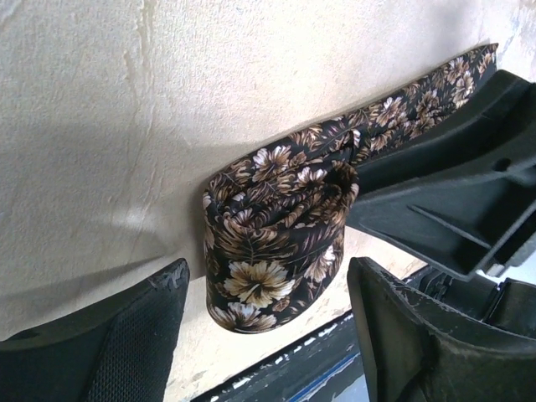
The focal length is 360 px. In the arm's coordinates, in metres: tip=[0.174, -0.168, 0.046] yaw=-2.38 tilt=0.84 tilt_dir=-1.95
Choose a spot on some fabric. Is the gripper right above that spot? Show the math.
Fabric: at (280, 196)
Where the gripper would land: (275, 265)
Error right in the image: about 0.024 m
Error up in the image: about 0.015 m
Image right, in the arm's axes = (cos(yaw), sin(yaw)) = (cos(-2.38), sin(-2.38)) = (-0.724, -0.690)
Image up, in the arm's axes = (-sin(yaw), cos(yaw)) = (0.690, -0.724)
Move = error right * image right + error up * image up = 0.024 * (-0.724, -0.690) + 0.015 * (0.690, -0.724) = (-0.007, -0.027) m
Target = tip + move = (0.174, -0.168) + (-0.007, -0.027) = (0.167, -0.195) m
Length of the move = sqrt((-0.007)^2 + (-0.027)^2) = 0.028 m
Lined up (within 0.02 m)? 0.028 >= 0.02, so no
